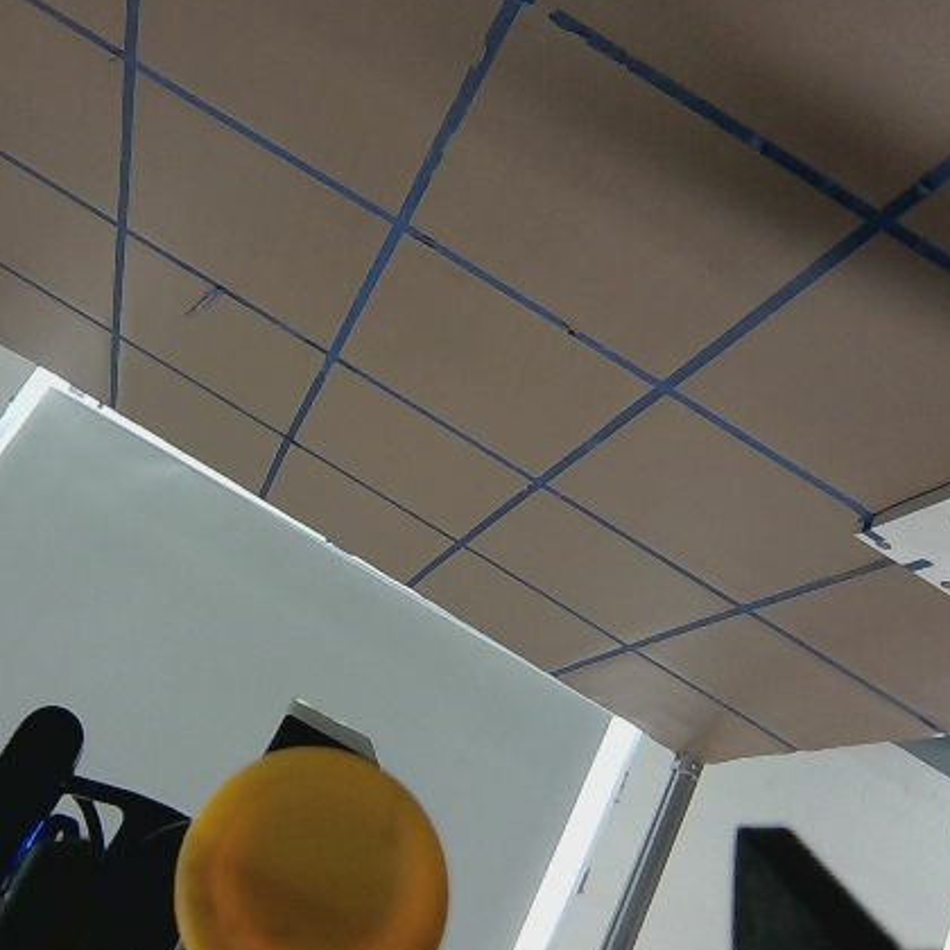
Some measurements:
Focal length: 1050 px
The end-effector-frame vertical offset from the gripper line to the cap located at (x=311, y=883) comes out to 0.1 centimeters down.
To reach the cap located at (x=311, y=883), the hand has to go left.
